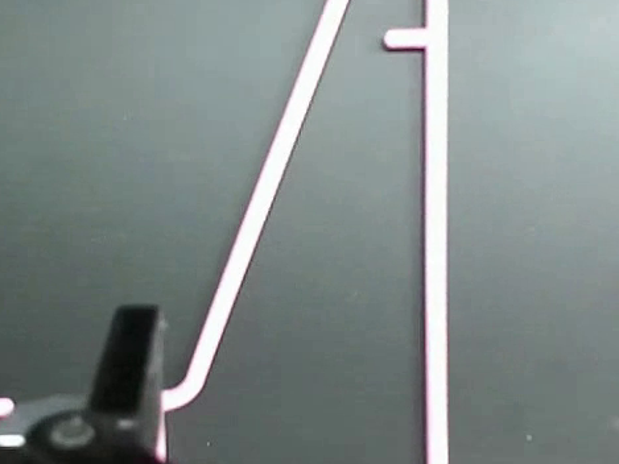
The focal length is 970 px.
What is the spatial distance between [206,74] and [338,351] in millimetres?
115

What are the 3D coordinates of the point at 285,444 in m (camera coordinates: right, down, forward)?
(-0.009, 0.080, 0.363)

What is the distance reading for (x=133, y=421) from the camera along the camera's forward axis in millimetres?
122

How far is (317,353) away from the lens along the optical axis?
361mm

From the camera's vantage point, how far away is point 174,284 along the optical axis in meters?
0.364

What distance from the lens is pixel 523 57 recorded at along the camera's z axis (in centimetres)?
35.4

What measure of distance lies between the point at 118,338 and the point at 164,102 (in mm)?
232

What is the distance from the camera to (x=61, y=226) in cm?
36.7

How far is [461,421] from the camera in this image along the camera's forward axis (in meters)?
0.358

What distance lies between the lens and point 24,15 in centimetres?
36.5

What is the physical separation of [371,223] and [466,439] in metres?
0.087

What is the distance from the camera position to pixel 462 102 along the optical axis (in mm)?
355

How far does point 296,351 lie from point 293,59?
0.109 meters

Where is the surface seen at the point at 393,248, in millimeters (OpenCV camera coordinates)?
(31, 6, 359)
